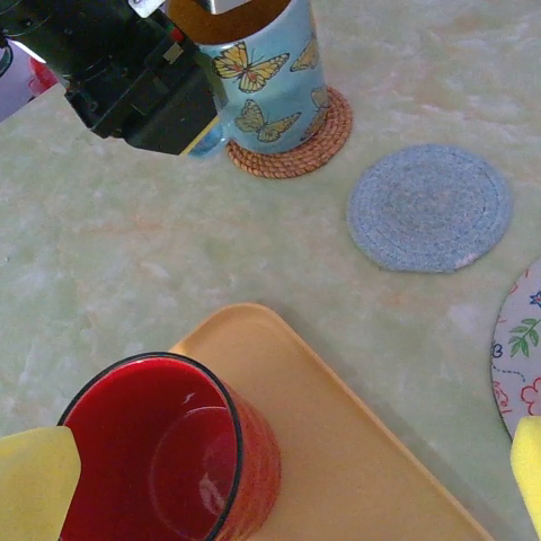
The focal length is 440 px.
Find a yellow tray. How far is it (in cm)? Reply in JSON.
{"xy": [351, 452], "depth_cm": 23.9}
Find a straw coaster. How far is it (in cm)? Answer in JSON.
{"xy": [312, 142], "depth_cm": 35.0}
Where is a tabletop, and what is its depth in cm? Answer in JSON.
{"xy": [91, 248], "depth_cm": 35.6}
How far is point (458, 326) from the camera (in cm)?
26.2
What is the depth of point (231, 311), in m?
0.29
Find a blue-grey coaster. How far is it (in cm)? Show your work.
Pixel: (431, 207)
Endpoints: (348, 208), (512, 208)
Apparent size = 512 - 348 = 164 px
Real size ≈ 10.7 cm
Depth = focal length × real size / apparent size = 440 × 10.7 / 164 = 28.7 cm
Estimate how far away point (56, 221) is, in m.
0.38
